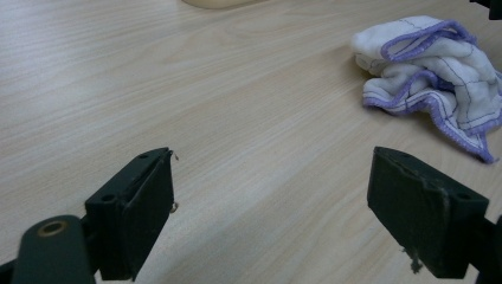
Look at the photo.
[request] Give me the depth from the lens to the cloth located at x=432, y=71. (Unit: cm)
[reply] 19.7cm
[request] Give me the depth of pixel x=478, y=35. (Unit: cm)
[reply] 34.2cm
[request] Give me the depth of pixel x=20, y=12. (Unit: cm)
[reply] 20.8cm
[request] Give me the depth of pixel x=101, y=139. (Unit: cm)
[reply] 15.0cm
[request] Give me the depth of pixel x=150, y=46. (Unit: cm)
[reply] 21.1cm
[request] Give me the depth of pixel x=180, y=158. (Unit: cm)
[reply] 15.2cm
